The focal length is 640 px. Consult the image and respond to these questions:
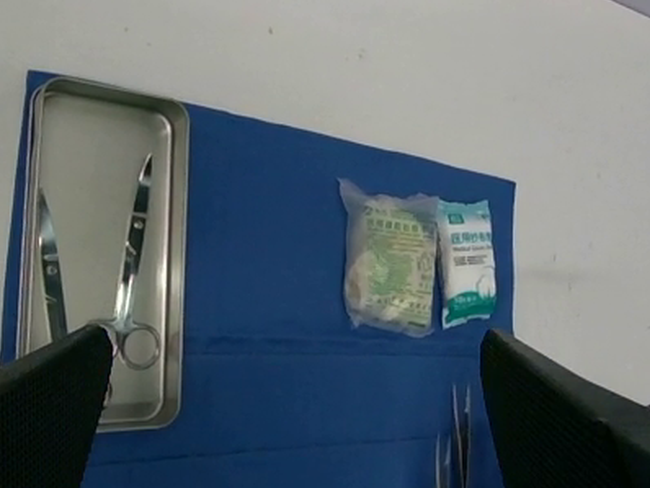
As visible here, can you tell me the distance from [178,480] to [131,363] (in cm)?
8.2

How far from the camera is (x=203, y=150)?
433mm

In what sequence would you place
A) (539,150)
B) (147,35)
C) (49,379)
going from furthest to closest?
(539,150) > (147,35) > (49,379)

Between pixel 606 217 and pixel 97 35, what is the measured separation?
1.752 ft

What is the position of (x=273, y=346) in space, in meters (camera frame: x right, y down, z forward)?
(-0.036, 0.072, 0.448)

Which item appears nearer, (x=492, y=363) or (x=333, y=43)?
(x=492, y=363)

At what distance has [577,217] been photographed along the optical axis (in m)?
0.654

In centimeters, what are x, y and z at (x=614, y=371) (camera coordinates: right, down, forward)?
(30.4, 13.4, 66.6)

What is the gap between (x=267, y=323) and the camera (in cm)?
44.7

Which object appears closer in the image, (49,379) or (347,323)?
(49,379)

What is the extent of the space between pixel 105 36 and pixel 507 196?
1.217ft

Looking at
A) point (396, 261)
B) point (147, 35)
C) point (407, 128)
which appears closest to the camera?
point (147, 35)

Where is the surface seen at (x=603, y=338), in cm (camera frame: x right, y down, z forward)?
(28.9, 9.8, 66.1)

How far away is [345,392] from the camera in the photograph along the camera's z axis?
18.77 inches

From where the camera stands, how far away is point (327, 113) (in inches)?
19.48

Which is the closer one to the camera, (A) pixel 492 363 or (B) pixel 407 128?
(A) pixel 492 363

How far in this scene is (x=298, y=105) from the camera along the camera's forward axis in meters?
0.480

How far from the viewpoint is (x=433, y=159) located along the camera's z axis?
55.1cm

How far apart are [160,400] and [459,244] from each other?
268mm

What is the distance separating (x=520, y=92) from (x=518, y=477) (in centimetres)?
55.8

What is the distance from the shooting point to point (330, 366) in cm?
47.2

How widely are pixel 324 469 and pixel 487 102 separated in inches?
14.06

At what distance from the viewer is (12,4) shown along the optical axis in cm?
37.8
